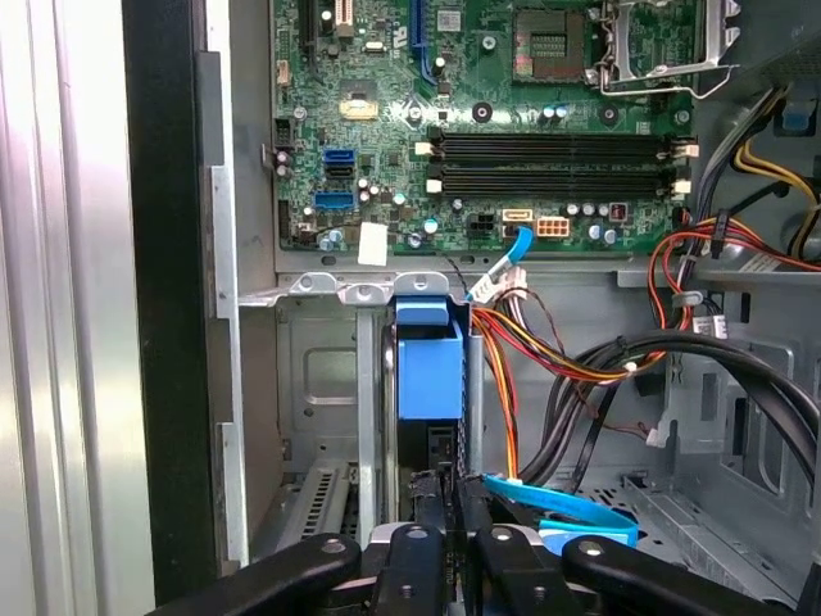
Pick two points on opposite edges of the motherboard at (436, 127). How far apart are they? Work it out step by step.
Actual span ≈ 24.3 cm
Edges: (275, 127), (689, 127)
Apparent span = 689 − 275 = 414 px
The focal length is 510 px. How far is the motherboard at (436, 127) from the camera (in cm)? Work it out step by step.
Depth = focal length × actual span ÷ apparent span = 510 × 24.3 ÷ 414 = 29.9 cm
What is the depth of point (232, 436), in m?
0.155
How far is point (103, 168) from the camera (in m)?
0.308
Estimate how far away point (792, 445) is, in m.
0.203
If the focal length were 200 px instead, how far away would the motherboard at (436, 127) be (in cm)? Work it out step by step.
Depth = focal length × actual span ÷ apparent span = 200 × 24.3 ÷ 414 = 11.7 cm
